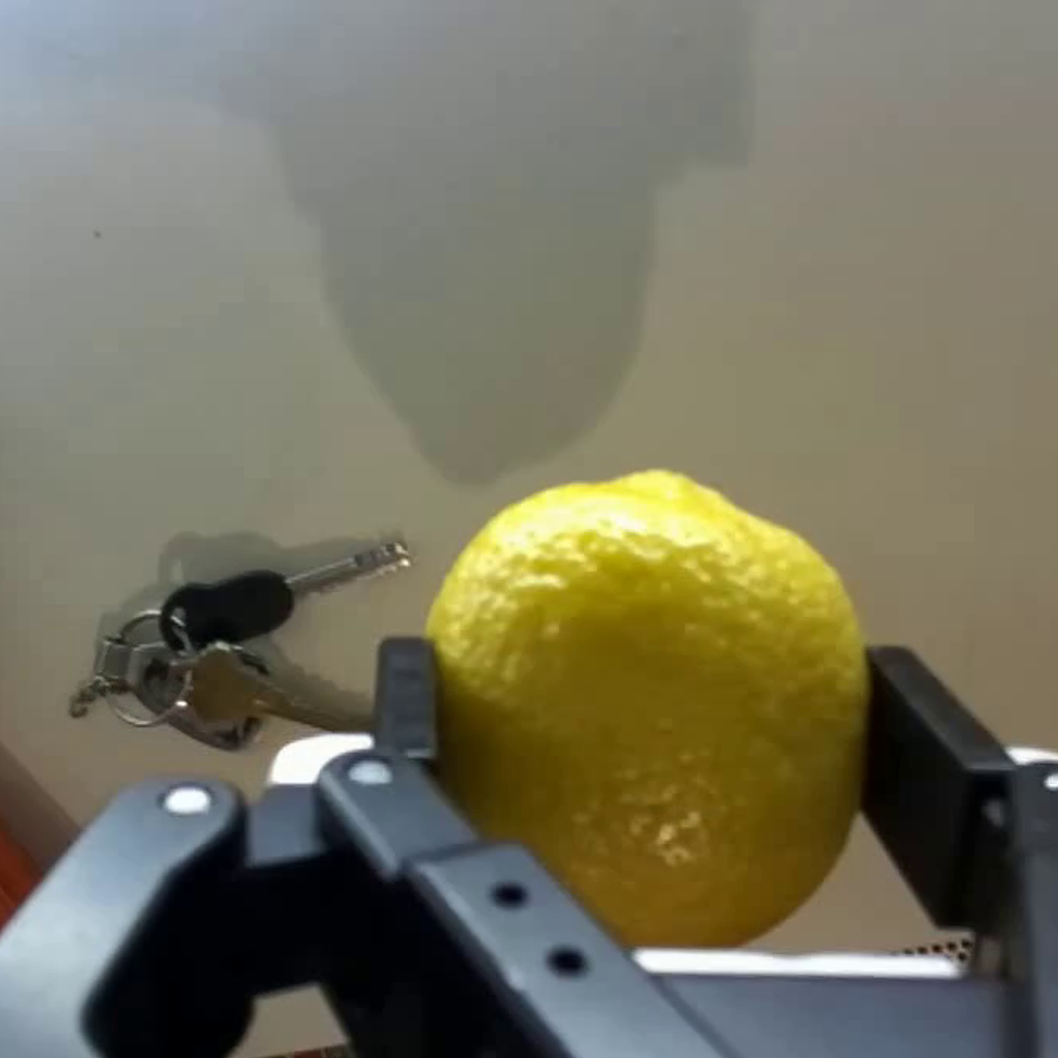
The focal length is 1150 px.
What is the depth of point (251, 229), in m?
0.275
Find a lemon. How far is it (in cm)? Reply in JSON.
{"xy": [644, 624], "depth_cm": 14.7}
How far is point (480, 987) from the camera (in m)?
0.086
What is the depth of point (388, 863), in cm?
10.4
